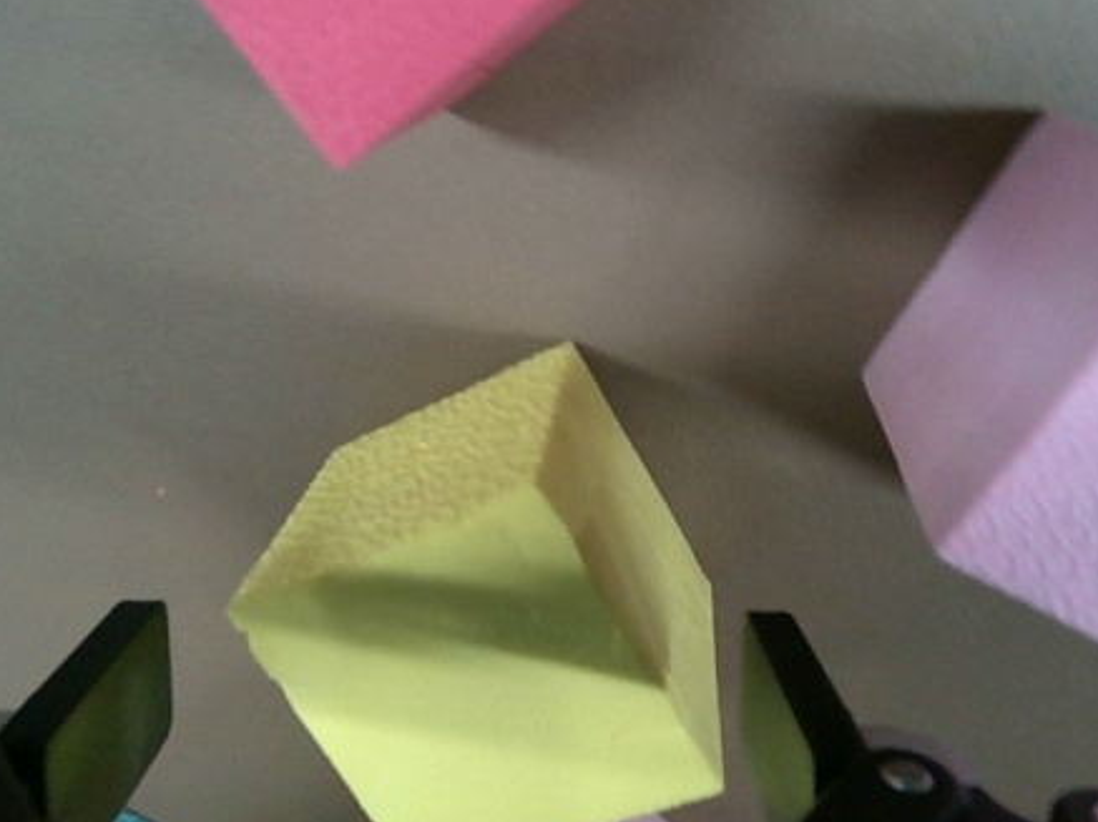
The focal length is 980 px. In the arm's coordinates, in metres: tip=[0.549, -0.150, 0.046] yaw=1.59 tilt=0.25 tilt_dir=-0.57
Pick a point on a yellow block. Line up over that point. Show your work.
Yellow block: pixel (498, 647)
Where the gripper would land: (456, 660)
Gap right in the image ≈ 0.008 m
Gap up in the image ≈ 0.010 m
Image right, in the arm's axes = (cos(yaw), sin(yaw)) = (cos(1.59), sin(1.59)) = (-0.019, 1.000)
Image up, in the arm's axes = (-sin(yaw), cos(yaw)) = (-1.000, -0.019)
Move = gap right × image right + gap up × image up = 0.008 × (-0.019, 1.000) + 0.010 × (-1.000, -0.019) = (-0.010, 0.008) m
Goal = tip + move = (0.549, -0.150) + (-0.010, 0.008) = (0.539, -0.142) m
Length of the move = √((-0.010)² + 0.008²) = 0.013 m
Already lined up (within 0.02 m)? 0.013 < 0.02, so yes
